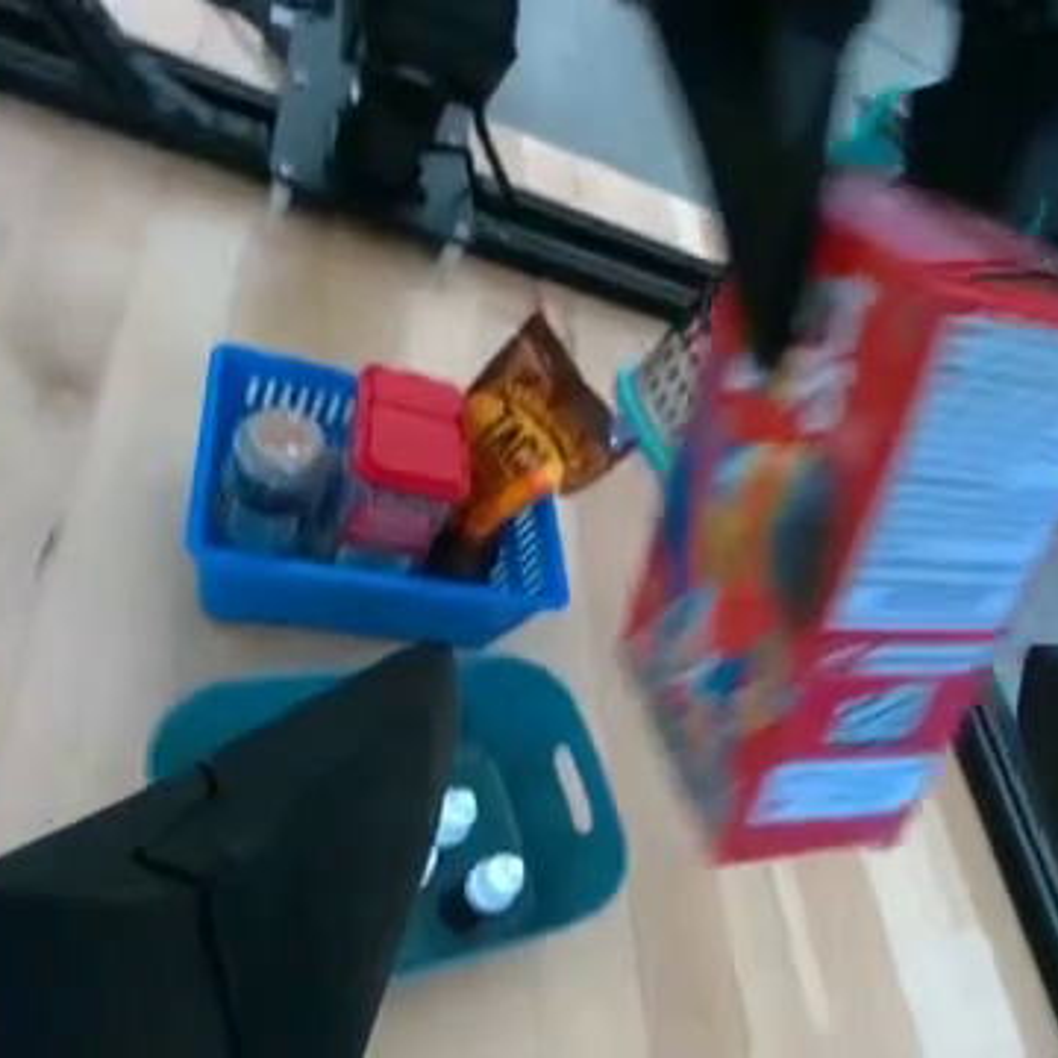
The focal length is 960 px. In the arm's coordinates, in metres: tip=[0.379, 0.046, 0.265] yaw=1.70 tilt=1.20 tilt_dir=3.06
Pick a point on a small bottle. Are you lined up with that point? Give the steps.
Small bottle: pixel (483, 897)
Going straight down, the gripper lands: below the image
Error right in the image ~ 0.048 m
Error up in the image ~ 0.082 m
Image right, in the arm's axes = (cos(yaw), sin(yaw)) = (cos(1.70), sin(1.70)) = (-0.129, 0.992)
Image up, in the arm's axes = (-sin(yaw), cos(yaw)) = (-0.992, -0.129)
Move = error right * image right + error up * image up = 0.048 * (-0.129, 0.992) + 0.082 * (-0.992, -0.129) = (-0.088, 0.037) m
Target = tip + move = (0.379, 0.046) + (-0.088, 0.037) = (0.291, 0.083) m
Distance to move = sqrt((-0.088)**2 + 0.037**2) = 0.095 m
Lined up (within 0.02 m)? 0.095 >= 0.02, so no
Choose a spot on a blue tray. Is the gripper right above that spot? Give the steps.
Blue tray: pixel (263, 589)
Going straight down, the gripper lands: below the image
Error right in the image ~ -0.058 m
Error up in the image ~ 0.176 m
Image right, in the arm's axes = (cos(yaw), sin(yaw)) = (cos(1.70), sin(1.70)) = (-0.129, 0.992)
Image up, in the arm's axes = (-sin(yaw), cos(yaw)) = (-0.992, -0.129)
Move = error right * image right + error up * image up = -0.058 * (-0.129, 0.992) + 0.176 * (-0.992, -0.129) = (-0.167, -0.080) m
Target = tip + move = (0.379, 0.046) + (-0.167, -0.080) = (0.212, -0.034) m
Distance to move = sqrt((-0.167)**2 + (-0.080)**2) = 0.185 m
Lined up (within 0.02 m)? 0.185 >= 0.02, so no
